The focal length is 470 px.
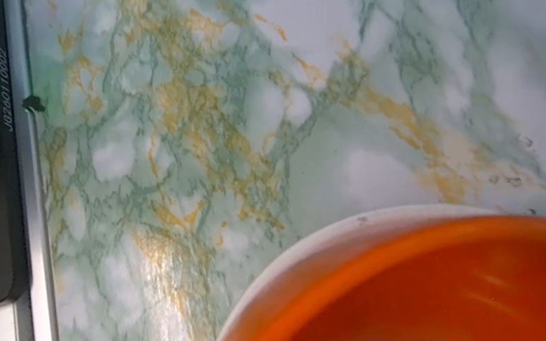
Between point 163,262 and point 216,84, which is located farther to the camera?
point 216,84

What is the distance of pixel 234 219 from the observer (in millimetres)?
194

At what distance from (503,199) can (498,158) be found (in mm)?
14

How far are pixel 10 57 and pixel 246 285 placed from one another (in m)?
0.165

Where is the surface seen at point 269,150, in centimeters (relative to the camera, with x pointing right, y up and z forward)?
(-0.3, 0.7, 20.0)

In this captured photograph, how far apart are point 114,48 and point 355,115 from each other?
117 mm

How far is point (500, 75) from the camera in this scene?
0.654ft

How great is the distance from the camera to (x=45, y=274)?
0.194 metres

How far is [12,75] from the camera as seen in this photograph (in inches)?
8.73

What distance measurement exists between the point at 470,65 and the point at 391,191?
0.177ft

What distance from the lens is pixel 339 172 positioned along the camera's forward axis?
0.195m

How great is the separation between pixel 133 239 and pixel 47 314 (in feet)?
0.165

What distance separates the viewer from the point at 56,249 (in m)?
0.198

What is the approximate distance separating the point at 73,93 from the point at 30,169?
0.041 m

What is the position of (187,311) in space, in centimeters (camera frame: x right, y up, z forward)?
(-3.5, -5.3, 18.6)

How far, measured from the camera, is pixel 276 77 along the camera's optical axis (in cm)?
20.9

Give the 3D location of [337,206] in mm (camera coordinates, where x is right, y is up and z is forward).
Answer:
(22, -13, 191)

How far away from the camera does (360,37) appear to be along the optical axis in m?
0.210

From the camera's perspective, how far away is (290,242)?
0.620 feet
